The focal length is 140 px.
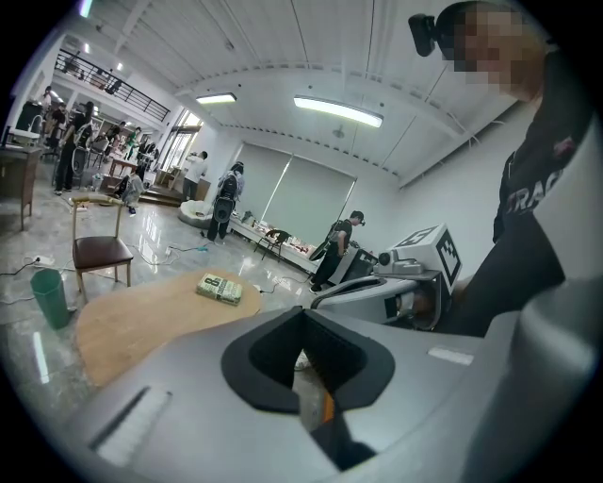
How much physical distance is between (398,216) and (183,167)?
629.9 cm

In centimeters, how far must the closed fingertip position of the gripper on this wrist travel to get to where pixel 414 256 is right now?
14.3

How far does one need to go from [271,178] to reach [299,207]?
110.2cm

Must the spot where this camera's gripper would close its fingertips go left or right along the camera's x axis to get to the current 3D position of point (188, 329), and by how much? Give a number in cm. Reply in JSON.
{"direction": "left", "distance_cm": 47.2}

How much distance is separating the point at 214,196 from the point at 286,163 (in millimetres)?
2329

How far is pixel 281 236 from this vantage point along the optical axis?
10.806ft

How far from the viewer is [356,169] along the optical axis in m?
2.999

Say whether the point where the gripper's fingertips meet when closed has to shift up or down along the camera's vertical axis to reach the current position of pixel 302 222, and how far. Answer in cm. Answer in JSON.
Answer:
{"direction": "up", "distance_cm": 41.7}

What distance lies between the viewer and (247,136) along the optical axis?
3.562 m

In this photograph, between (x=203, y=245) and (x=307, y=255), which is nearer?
(x=203, y=245)

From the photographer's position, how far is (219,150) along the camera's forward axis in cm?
371.1

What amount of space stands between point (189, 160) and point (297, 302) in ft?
14.251

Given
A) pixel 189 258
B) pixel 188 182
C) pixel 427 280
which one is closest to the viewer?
pixel 427 280

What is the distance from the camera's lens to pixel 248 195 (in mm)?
3729

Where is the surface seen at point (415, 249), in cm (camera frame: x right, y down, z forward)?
(14.2, 1.5, 14.9)

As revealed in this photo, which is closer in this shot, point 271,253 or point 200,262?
point 200,262

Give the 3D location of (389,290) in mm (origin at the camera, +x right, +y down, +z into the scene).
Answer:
(87, 52, 120)

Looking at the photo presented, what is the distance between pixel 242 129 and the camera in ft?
11.720

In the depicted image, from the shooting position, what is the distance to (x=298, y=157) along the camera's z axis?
3396 millimetres

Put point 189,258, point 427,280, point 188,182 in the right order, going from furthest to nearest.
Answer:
point 188,182
point 189,258
point 427,280

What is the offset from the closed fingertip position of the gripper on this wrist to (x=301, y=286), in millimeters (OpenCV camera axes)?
(19, 851, 2419)

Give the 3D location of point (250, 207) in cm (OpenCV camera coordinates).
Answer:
(-137.3, -82.2, 371.4)

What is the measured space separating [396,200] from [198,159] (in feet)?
16.496

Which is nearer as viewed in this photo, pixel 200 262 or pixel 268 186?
pixel 200 262

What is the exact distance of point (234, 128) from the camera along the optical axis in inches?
142.42

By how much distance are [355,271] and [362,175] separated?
214.6cm

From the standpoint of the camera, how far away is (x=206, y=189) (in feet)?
12.358
